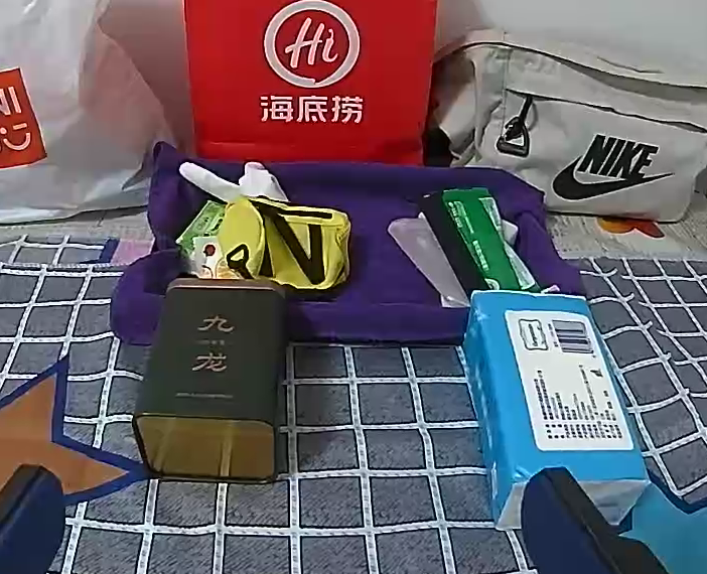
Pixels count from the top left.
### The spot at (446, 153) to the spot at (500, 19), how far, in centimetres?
around 17.2cm

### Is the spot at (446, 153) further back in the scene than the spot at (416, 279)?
yes

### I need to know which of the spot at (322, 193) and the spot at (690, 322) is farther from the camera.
the spot at (322, 193)

